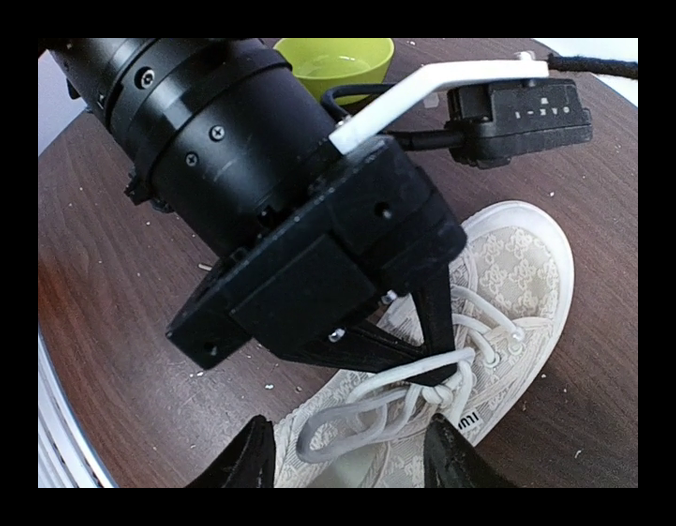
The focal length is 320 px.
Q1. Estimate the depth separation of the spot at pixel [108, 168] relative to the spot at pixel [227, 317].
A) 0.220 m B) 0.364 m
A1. A

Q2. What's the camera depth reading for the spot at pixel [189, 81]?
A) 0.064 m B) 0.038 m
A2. A

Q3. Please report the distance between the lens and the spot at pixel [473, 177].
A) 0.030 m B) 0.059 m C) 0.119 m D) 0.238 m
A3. D

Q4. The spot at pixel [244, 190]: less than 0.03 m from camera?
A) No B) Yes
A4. A

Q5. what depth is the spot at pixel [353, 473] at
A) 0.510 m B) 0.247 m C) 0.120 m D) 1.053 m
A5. C

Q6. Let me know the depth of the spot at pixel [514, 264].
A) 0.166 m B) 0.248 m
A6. A

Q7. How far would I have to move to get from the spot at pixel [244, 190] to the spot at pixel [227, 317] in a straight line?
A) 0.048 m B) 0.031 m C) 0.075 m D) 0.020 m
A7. B

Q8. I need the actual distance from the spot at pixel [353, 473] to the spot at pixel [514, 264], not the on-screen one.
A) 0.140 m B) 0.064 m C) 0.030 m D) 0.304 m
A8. A

